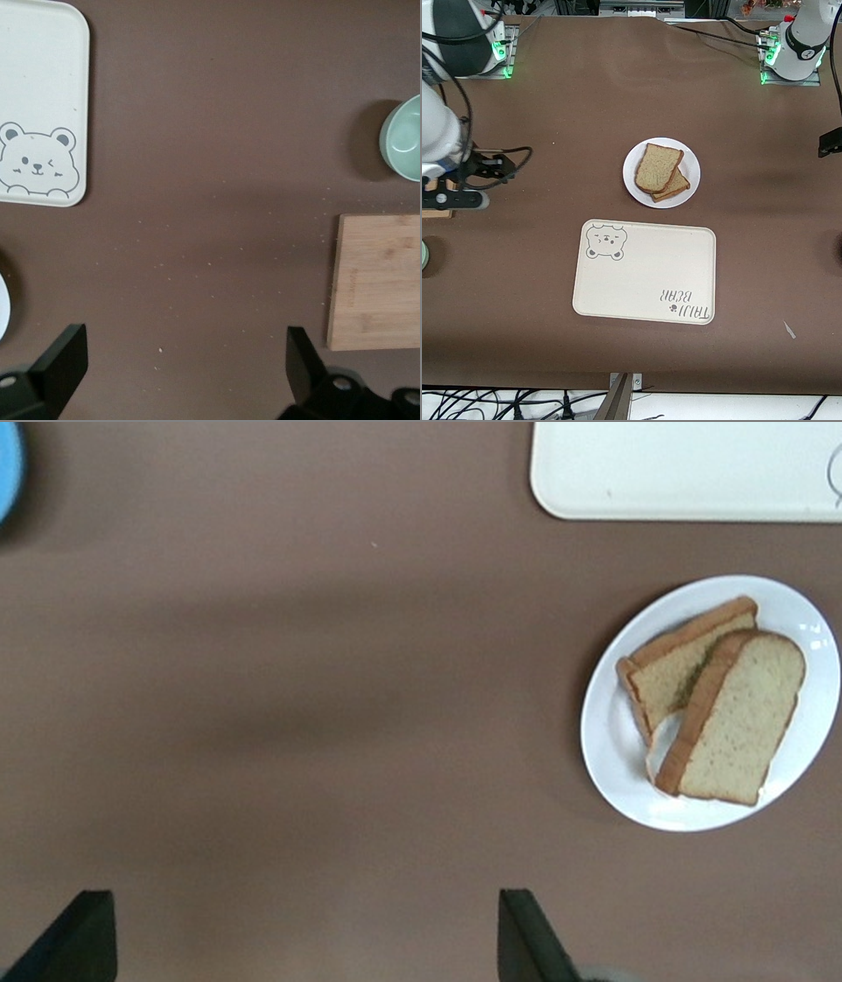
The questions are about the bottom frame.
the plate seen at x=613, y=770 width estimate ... 22.1 cm.
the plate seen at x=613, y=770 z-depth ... 53.5 cm.
